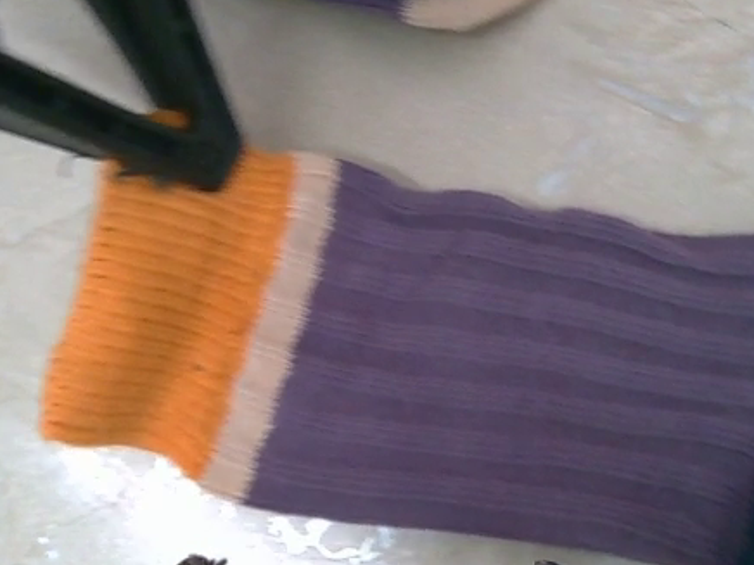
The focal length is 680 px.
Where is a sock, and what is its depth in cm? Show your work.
Location: (353, 346)
Edge pixels: (477, 534), (522, 208)
Span in pixels = √((522 - 477)² + (534 - 208)²) = 329 px
Physical span ≈ 8.5 cm
Depth = focal length · physical span / span in pixels = 680 · 8.5 / 329 = 17.6 cm
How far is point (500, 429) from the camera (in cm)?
17.4
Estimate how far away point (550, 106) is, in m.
0.182
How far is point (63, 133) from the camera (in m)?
0.122
